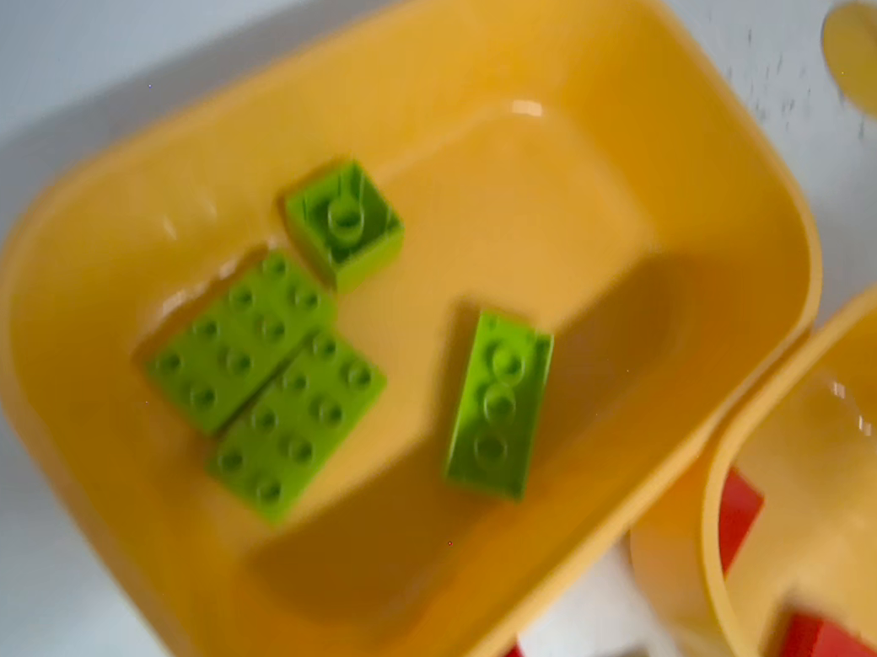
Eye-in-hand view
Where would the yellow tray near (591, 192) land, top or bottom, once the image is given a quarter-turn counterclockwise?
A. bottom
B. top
B. top

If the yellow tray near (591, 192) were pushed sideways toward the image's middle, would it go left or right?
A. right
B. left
B. left

